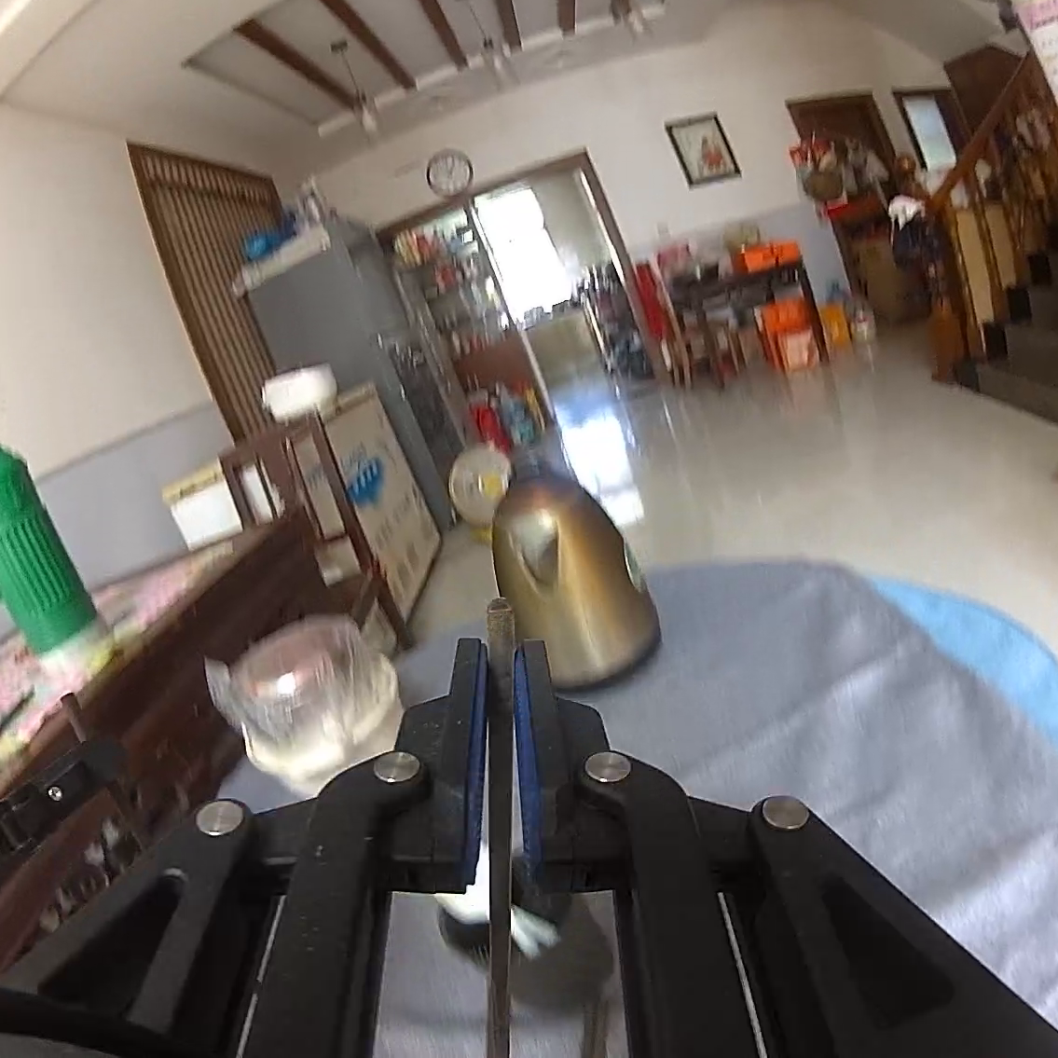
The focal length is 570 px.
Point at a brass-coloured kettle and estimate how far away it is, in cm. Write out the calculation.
Pixel: (569, 583)
Edges: (520, 473), (614, 680)
Span in pixels = √((614 - 520)² + (680 - 473)²) = 227 px
Actual span ≈ 22.0 cm
Depth = focal length × actual span / span in pixels = 570 × 22.0 / 227 = 55.2 cm
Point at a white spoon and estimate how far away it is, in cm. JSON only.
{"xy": [531, 927], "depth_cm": 22.2}
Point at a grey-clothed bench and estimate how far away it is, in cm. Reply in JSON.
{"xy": [857, 760], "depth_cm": 33.0}
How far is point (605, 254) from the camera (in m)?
4.28
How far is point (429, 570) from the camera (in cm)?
259.3
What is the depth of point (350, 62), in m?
2.51
